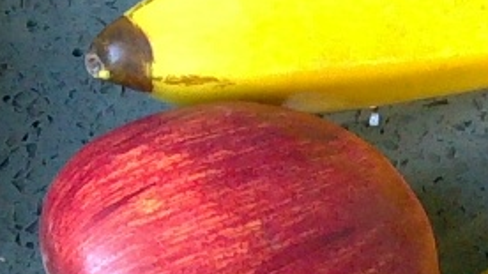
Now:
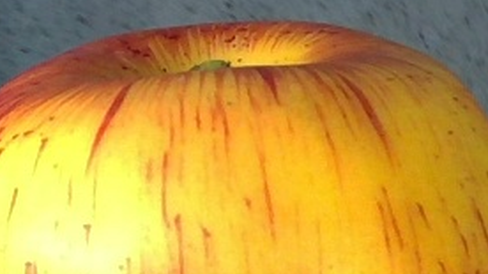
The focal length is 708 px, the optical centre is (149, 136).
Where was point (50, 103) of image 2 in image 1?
moved
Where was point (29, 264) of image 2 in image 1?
moved
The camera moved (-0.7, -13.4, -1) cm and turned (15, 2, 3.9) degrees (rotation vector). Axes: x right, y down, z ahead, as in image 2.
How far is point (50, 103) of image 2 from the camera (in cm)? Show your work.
In image 1: it moved, so can't triangulate
Depth by eye ~ 7.8 cm
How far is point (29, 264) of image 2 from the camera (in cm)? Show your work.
In image 1: it moved, so can't triangulate
Depth by eye ~ 6.8 cm
